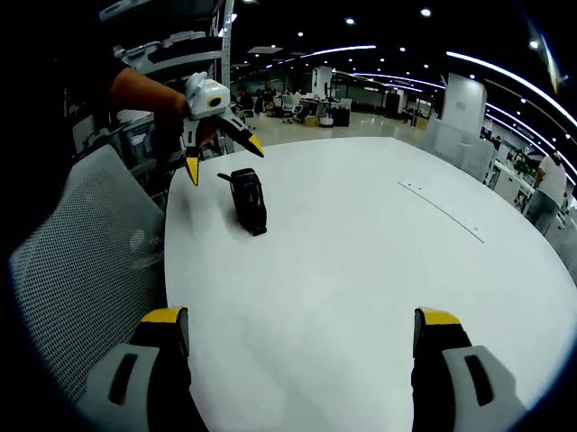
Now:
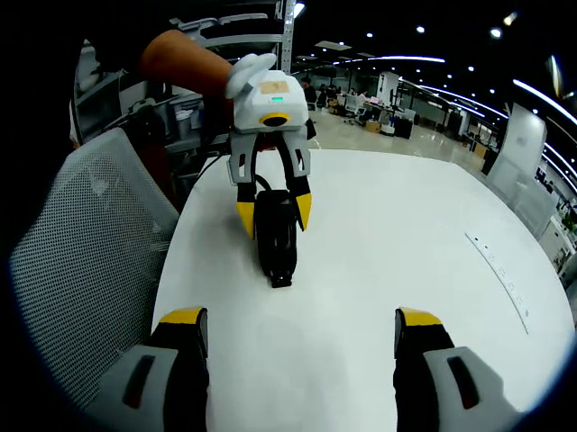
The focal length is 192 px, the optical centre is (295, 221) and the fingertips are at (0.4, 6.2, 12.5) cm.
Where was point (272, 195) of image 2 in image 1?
[240, 172]
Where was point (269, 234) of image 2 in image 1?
[244, 192]
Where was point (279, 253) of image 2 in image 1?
[253, 209]
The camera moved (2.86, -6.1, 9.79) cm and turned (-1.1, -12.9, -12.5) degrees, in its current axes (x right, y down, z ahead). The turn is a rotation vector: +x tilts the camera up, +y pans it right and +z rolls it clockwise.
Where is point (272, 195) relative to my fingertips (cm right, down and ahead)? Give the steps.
In image 1: (240, 172)
Lens distortion: too large to triangulate
Depth by eye ≈ 21.1 cm
Right of the camera = (x − centre x) × depth ÷ focal length = (272 − 295) × 21.1 ÷ 192 = -2.5 cm
Down from the camera = (y − centre y) × depth ÷ focal length = (195 − 221) × 21.1 ÷ 192 = -2.9 cm
From the fingertips = (right, down, depth) − fingertips = (-2.5, -2.9, 21.1) − (0.4, 6.2, 12.5) = (-2.9, -9.1, 8.6) cm
Would the fingertips close on that exact spot? no
